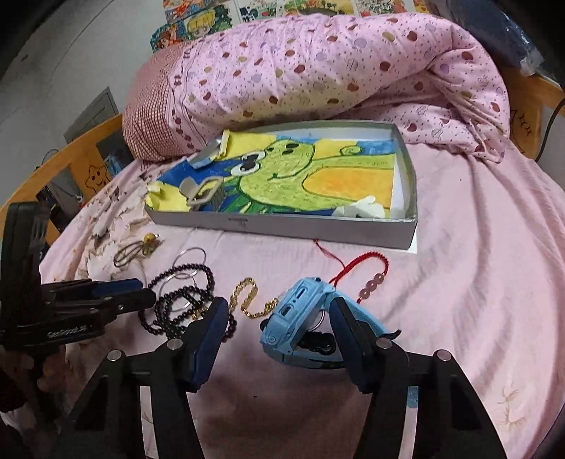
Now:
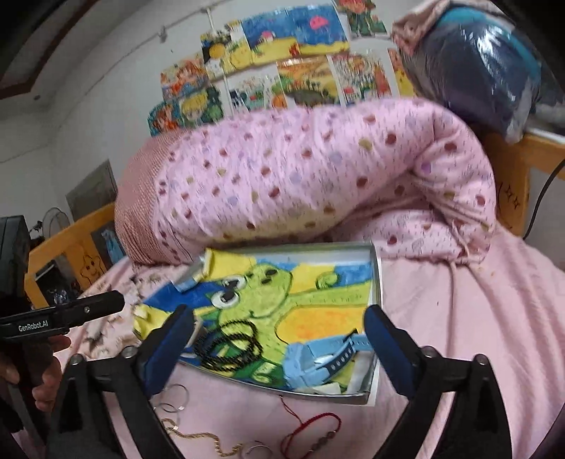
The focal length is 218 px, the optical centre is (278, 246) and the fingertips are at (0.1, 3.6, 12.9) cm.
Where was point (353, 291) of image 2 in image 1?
[378, 158]
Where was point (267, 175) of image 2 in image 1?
[292, 56]
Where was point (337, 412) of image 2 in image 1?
[382, 252]
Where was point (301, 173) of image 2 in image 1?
[327, 53]
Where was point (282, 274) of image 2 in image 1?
[304, 146]
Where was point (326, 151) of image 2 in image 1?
[352, 37]
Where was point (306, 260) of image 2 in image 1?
[328, 136]
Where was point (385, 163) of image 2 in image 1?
[407, 53]
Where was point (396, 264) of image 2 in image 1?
[416, 147]
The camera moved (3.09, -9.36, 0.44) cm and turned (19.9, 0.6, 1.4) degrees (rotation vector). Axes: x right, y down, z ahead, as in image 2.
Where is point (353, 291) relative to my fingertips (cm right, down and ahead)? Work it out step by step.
Match in image 1: (378, 158)
Lens distortion: too large to triangulate
Estimated depth ≈ 29.7 cm
Right of the camera ≈ 10.8 cm
Down from the camera ≈ 6.5 cm
From the fingertips = (right, down, depth) - fingertips = (10.8, 6.5, 29.7) - (0.1, 3.6, 12.9) = (10.7, 2.9, 16.8) cm
If I closed now, would that point be between the fingertips? no
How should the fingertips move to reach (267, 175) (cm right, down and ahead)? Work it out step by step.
Match in image 1: (292, 56)
Lens distortion: too large to triangulate
Estimated depth ≈ 34.7 cm
Right of the camera ≈ -1.8 cm
Down from the camera ≈ -11.8 cm
From the fingertips = (right, down, depth) - fingertips = (-1.8, -11.8, 34.7) - (0.1, 3.6, 12.9) = (-1.9, -15.4, 21.8) cm
If I closed now, would that point be between the fingertips? no
